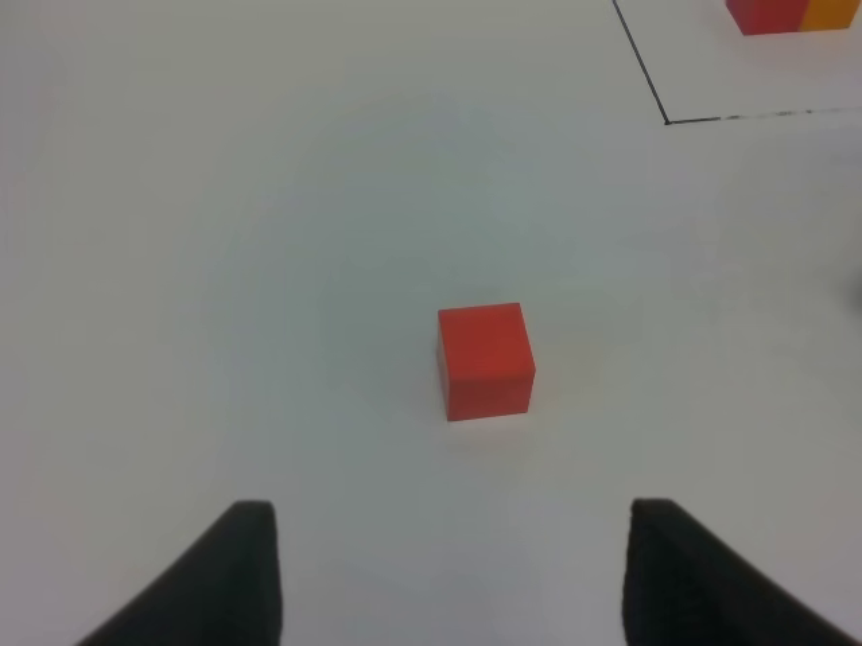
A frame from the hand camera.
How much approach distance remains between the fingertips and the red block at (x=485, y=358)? approximately 8.5 inches
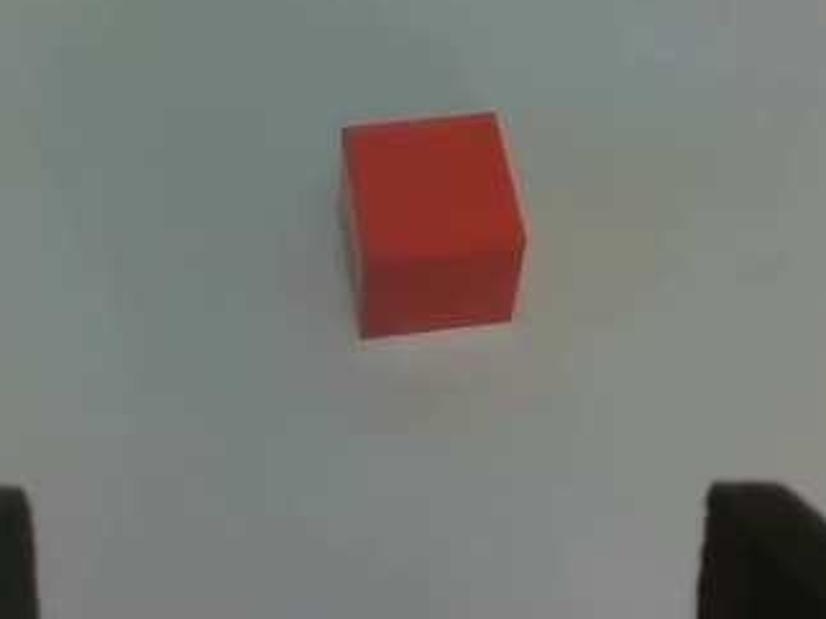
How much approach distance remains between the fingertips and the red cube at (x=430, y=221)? approximately 8.5 inches
